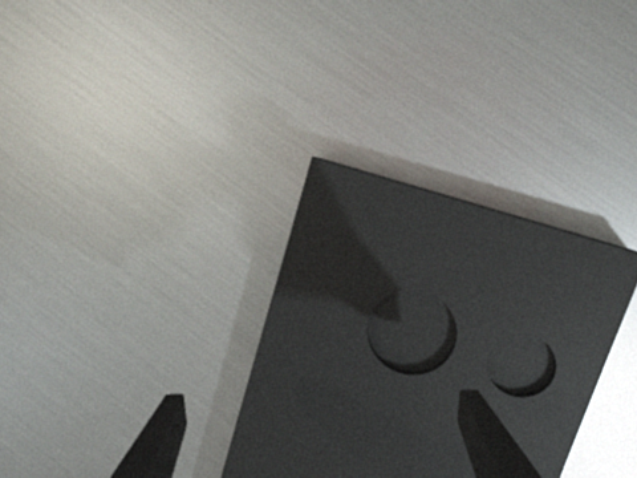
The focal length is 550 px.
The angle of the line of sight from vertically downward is 11 degrees.
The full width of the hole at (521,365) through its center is 2.2 centimetres.
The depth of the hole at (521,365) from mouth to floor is 0.3 centimetres.
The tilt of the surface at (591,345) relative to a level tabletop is 0 degrees.
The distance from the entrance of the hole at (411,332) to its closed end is 0.4 centimetres.
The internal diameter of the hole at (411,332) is 3.0 centimetres.
